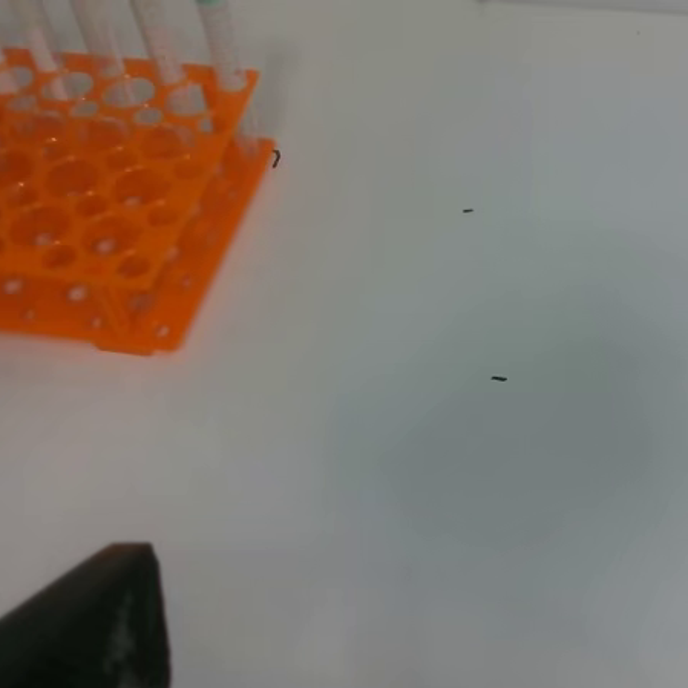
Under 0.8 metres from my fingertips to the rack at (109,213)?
yes

